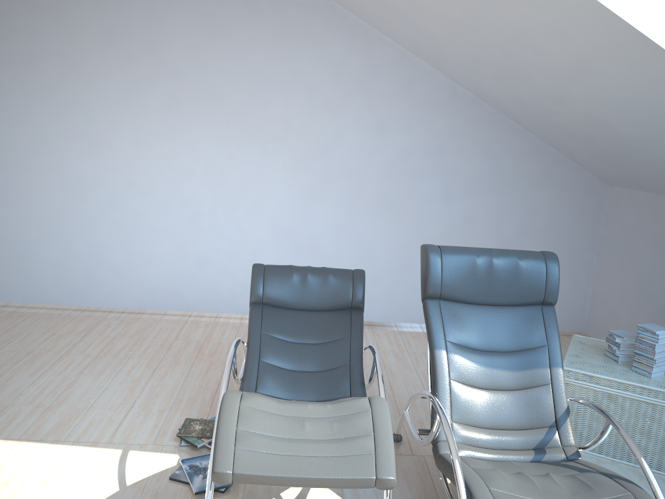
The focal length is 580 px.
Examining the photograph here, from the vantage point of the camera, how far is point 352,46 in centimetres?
510

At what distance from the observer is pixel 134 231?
5.35 m

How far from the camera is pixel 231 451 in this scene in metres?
2.01

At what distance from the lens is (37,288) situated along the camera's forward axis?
5.42 metres

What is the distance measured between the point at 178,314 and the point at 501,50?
3.69 m

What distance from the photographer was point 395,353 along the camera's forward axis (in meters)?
4.93

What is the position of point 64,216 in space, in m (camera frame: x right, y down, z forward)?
(-2.46, -0.30, 5.30)

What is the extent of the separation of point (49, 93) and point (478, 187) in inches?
156

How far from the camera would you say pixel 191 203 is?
209 inches

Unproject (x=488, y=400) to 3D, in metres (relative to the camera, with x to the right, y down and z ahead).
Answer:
(0.77, 0.75, 2.86)

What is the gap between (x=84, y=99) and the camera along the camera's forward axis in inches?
201

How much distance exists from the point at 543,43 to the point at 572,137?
168 cm

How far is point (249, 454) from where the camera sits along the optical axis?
6.61ft

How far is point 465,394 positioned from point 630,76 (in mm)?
1769

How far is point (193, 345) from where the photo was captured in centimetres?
481

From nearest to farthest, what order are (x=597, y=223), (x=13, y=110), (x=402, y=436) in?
(x=402, y=436), (x=13, y=110), (x=597, y=223)

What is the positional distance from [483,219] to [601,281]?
1.27 metres

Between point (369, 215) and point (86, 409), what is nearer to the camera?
point (86, 409)

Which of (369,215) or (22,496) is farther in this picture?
(369,215)

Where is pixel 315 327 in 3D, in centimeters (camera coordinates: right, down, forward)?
(-11, 48, 352)

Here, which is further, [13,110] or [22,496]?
[13,110]

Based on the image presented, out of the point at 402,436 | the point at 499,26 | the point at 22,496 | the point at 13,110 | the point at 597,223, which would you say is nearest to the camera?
the point at 22,496

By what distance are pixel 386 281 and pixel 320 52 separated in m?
2.19
